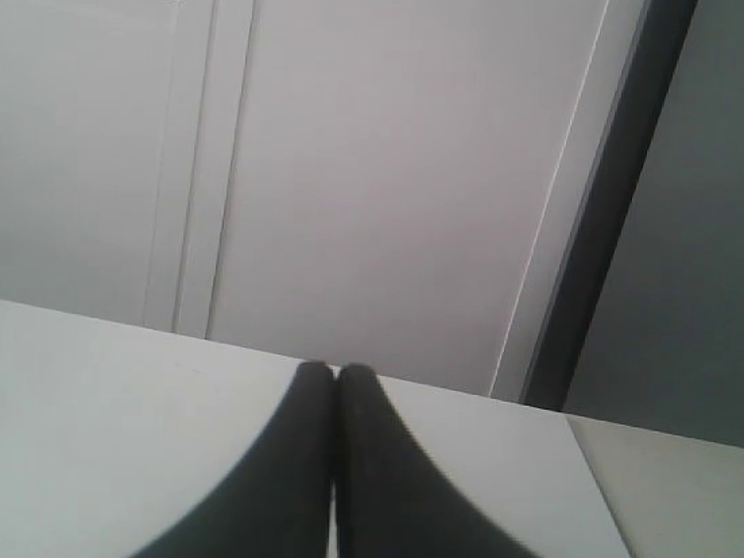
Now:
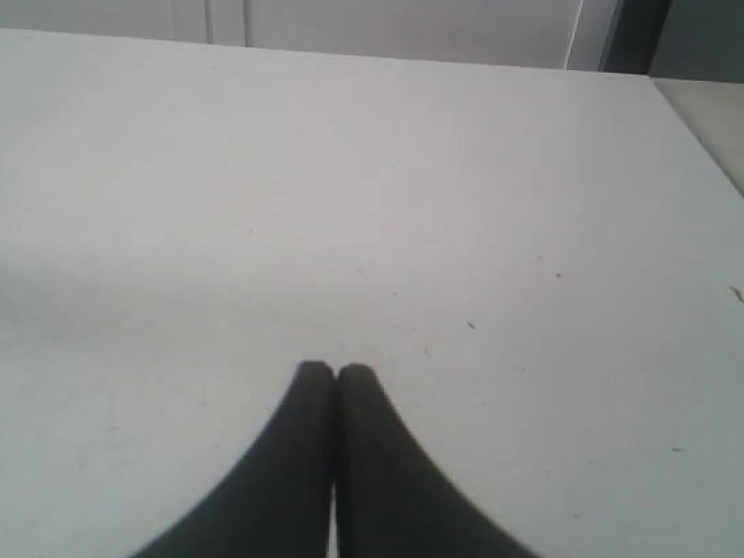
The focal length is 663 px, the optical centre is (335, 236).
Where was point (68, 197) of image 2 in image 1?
[18, 518]
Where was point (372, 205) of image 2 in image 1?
hidden
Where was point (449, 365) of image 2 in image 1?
out of view
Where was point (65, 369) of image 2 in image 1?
out of view
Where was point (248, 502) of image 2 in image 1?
on the gripper
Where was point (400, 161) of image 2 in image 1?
hidden
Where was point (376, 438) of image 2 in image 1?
on the gripper
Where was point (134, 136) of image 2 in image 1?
[91, 445]
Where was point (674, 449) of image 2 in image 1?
out of view
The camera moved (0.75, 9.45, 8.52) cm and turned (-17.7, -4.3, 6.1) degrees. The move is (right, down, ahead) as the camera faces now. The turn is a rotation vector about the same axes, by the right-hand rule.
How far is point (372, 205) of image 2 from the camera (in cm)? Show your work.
Same point in image 1: hidden, so can't triangulate
Depth ≈ 47.0 cm
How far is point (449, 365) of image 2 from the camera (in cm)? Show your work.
Same point in image 1: out of view, so can't triangulate
Depth ≈ 34.6 cm
